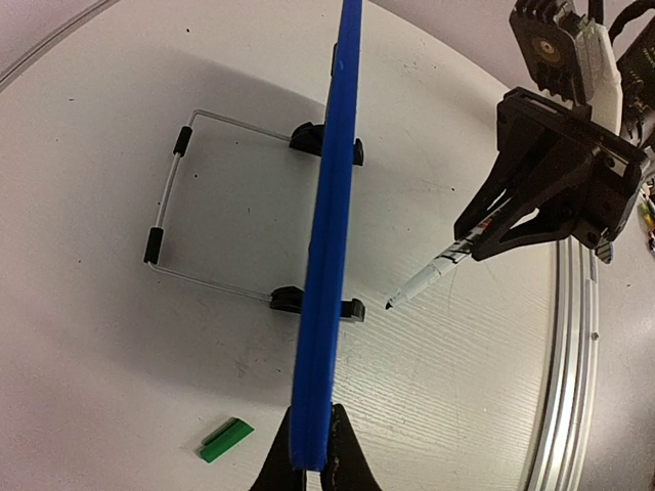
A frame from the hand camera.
Prompt: By how much, and which way, is the marker at pixel (446,261) off to the side of the gripper? I need it in cm.
Response: Right by 6.3 cm.

Prompt: From the fingertips, how far forward (along the gripper axis) is the marker at pixel (446,261)? I need it in cm.
Response: 8.3 cm.

Prompt: Is the marker at pixel (446,261) higher or lower than the gripper's aim point in the wrist camera, and by what distance? I need it in cm.
Response: Up by 0.6 cm.

